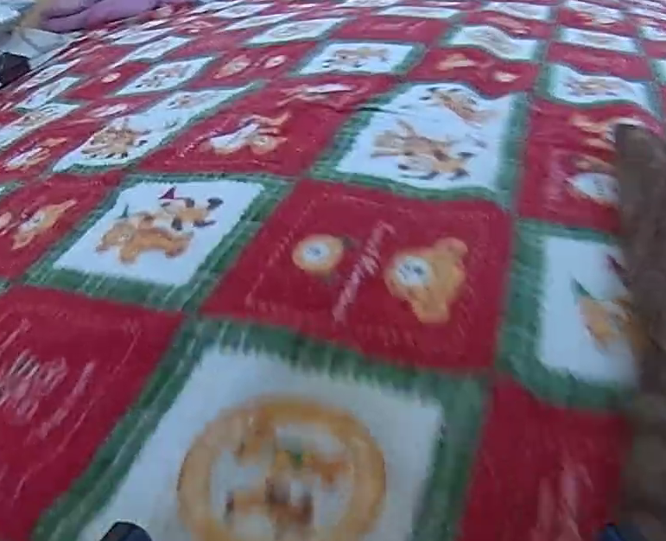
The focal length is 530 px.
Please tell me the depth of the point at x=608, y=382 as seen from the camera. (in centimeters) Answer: 13.5 cm
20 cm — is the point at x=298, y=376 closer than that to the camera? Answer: Yes
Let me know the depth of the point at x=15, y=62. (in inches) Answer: 27.3 in
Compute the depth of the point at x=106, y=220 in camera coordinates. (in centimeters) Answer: 22.4 cm
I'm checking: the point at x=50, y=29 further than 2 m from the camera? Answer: No
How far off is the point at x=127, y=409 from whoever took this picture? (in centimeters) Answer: 13.7 cm
